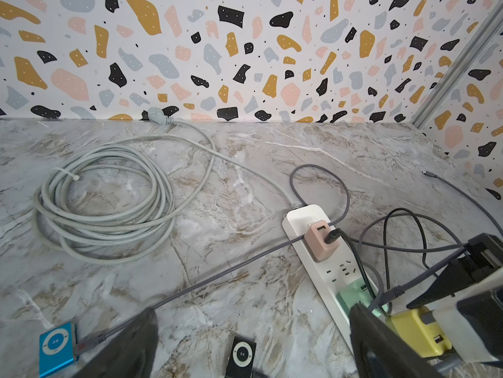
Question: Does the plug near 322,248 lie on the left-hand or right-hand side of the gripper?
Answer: right

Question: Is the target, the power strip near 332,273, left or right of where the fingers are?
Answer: right

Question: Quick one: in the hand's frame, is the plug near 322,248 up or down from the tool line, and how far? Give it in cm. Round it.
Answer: 10 down

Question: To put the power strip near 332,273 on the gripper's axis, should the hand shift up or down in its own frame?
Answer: down

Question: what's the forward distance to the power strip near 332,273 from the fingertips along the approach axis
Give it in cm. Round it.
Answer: 16

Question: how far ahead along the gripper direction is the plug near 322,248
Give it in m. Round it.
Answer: 0.16

